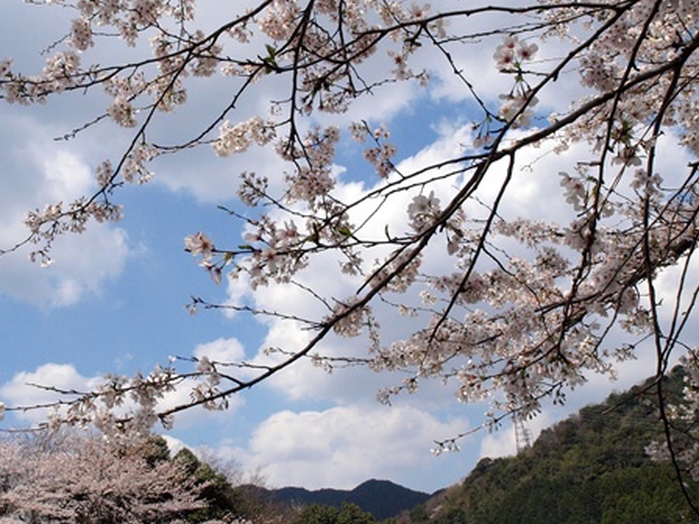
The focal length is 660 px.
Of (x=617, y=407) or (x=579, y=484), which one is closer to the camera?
(x=617, y=407)

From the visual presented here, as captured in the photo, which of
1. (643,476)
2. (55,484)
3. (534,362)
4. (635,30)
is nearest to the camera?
(534,362)

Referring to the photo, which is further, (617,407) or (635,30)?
(635,30)

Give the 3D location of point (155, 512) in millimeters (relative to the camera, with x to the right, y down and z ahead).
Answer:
(-5103, 6521, 17201)

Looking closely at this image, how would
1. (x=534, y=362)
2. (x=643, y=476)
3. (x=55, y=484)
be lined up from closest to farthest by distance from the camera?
1. (x=534, y=362)
2. (x=55, y=484)
3. (x=643, y=476)

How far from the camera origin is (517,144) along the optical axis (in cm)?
193

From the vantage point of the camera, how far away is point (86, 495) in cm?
1731

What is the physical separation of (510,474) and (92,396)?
41472 mm

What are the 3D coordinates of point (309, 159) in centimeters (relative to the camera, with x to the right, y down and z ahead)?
(-18, -46, 295)

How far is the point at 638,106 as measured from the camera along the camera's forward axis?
118 inches

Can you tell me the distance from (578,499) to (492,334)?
2931cm

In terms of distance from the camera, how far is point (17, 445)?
837 inches

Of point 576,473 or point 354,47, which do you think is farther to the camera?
point 576,473

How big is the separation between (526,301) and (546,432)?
38.7m

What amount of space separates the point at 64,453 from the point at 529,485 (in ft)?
77.0

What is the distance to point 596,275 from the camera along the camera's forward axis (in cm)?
340

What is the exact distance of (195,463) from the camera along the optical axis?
64.5ft

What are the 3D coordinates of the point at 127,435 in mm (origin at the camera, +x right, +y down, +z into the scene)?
(-822, 640, 2400)

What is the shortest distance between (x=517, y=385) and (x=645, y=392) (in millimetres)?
467

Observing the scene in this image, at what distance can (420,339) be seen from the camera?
3.71 meters

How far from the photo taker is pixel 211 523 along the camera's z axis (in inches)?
688

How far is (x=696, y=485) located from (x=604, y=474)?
28349 millimetres

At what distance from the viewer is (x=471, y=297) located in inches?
128
